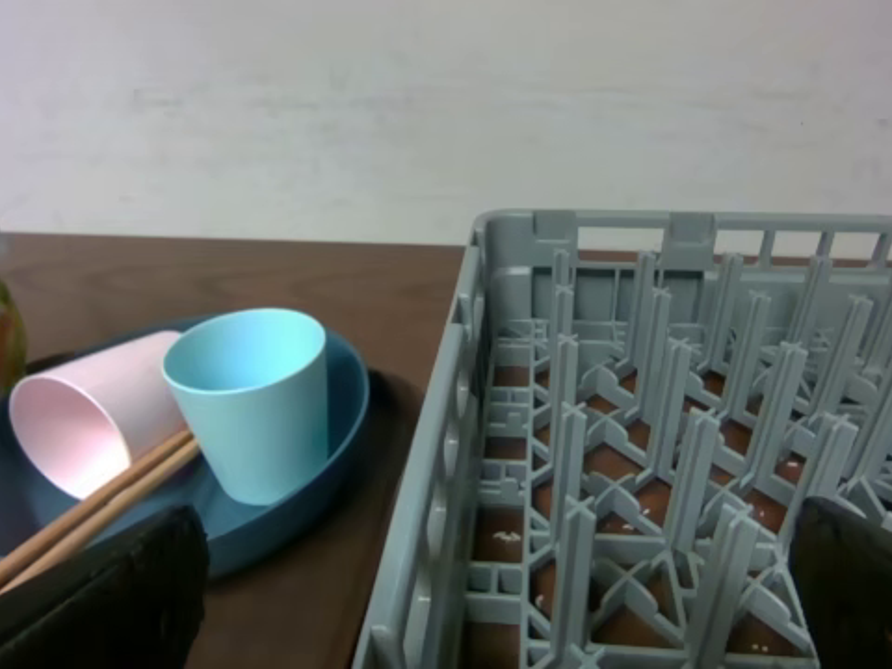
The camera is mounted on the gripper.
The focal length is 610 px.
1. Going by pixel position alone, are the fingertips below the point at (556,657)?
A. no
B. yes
A
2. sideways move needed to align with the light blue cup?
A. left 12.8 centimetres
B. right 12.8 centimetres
A
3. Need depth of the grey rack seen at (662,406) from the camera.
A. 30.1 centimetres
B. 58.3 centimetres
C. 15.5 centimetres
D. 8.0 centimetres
A
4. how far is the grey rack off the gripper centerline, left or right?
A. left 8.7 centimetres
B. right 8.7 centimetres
B
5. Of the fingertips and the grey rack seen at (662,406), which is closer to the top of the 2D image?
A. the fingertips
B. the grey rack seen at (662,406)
B
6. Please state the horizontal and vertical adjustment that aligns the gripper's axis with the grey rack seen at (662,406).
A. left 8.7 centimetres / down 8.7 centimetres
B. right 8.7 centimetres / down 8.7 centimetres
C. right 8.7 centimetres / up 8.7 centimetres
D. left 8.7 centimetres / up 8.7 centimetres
B
